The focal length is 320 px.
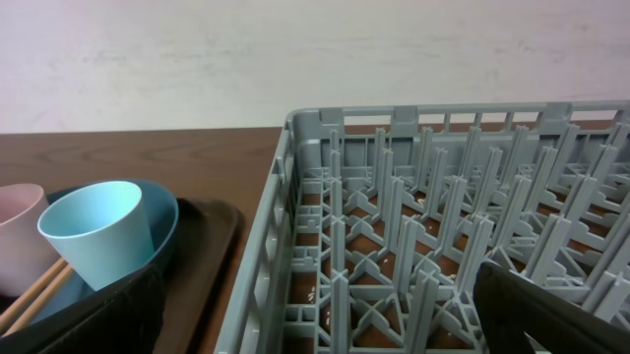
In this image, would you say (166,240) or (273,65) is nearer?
(166,240)

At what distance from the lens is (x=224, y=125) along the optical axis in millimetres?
623

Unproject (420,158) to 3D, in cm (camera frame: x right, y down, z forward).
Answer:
(13.6, -2.1, 40.0)

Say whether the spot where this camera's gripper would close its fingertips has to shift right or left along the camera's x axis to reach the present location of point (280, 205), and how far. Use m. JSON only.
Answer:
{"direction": "left", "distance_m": 0.027}

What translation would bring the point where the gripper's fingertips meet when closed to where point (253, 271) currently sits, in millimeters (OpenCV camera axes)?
(-34, 22, 93)

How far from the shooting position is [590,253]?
303mm

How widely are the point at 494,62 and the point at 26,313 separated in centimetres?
66.2

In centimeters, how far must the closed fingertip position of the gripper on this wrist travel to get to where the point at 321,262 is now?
22.6

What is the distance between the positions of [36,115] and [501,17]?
0.87m

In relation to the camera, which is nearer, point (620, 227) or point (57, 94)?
point (620, 227)

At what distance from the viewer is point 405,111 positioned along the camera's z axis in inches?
15.55

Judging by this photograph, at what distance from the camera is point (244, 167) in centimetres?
49.3

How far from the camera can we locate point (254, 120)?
2.015 feet

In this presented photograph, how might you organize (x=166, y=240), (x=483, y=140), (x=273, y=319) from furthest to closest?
(x=483, y=140) > (x=166, y=240) > (x=273, y=319)

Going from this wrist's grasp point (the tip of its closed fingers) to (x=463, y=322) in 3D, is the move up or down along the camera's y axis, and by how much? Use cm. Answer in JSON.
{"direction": "down", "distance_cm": 7.8}

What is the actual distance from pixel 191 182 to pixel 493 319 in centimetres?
44.3

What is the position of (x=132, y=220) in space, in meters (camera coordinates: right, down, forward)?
(-0.149, 0.037, 0.263)

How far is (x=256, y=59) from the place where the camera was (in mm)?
555

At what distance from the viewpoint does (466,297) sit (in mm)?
261

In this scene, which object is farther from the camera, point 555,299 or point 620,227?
point 620,227

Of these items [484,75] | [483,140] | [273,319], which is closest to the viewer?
[273,319]

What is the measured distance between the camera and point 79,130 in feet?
2.12

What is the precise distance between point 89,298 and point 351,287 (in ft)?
0.75

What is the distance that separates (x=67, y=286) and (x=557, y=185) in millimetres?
562

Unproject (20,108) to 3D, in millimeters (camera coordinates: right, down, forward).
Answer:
(-580, -133, 629)

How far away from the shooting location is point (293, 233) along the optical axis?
0.34 m

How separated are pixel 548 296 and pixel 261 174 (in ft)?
1.38
